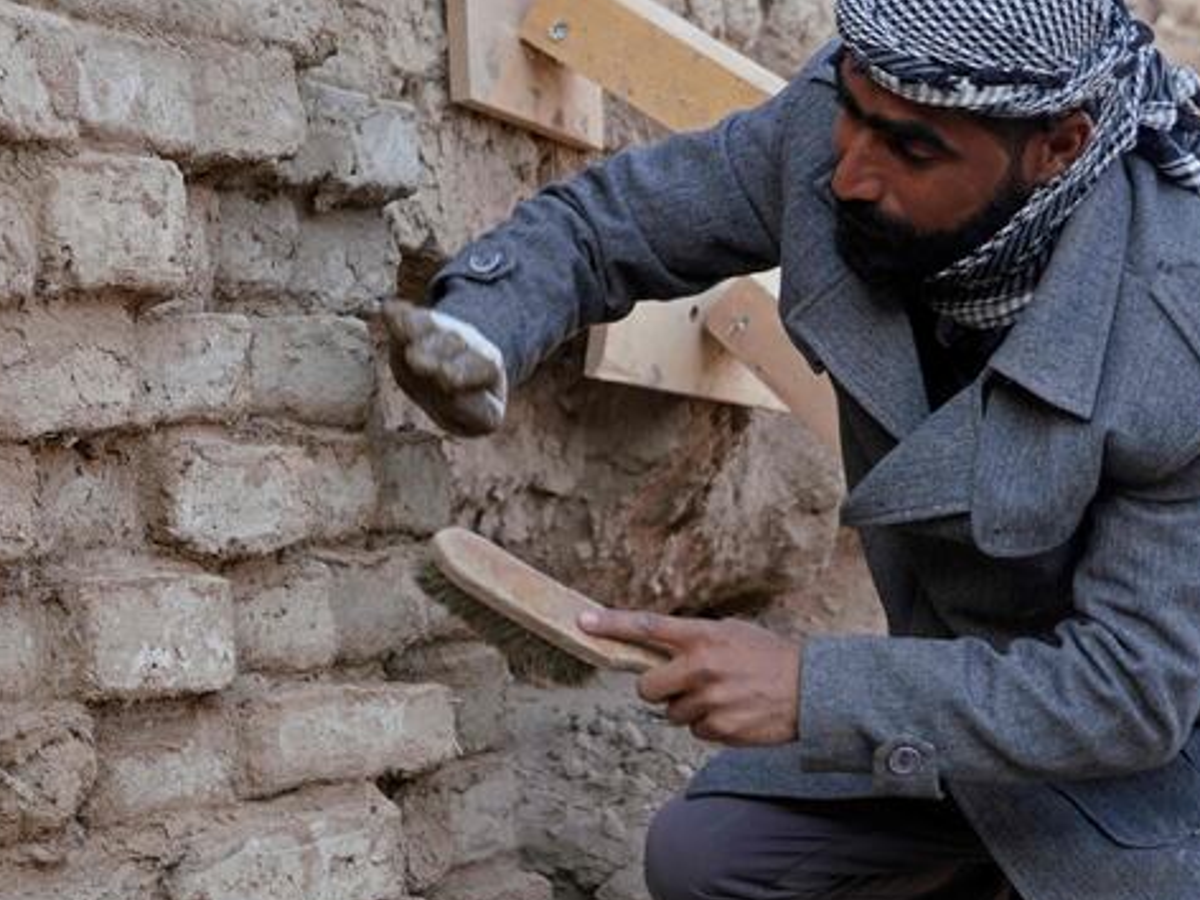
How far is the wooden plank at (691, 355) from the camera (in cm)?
366.6
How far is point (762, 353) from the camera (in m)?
3.585
